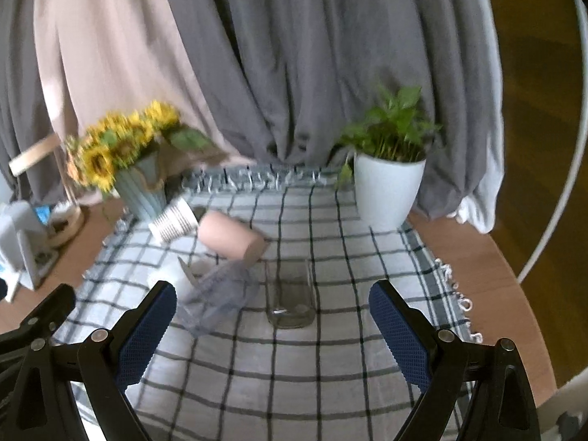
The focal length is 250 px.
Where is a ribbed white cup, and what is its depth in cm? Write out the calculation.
Position in the image: (175, 224)
Edges: (165, 208), (180, 237)
Apparent span = √((180 - 165)² + (237 - 208)²) = 33 px
Real span ≈ 6.8 cm
Depth = focal length × real span / apparent span = 250 × 6.8 / 33 = 51.5 cm
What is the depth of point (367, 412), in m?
0.21
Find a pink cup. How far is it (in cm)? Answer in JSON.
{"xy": [233, 239], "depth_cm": 41.3}
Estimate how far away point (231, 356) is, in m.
0.30
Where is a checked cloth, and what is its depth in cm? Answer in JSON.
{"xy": [252, 376], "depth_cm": 27.0}
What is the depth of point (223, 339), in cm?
31.9
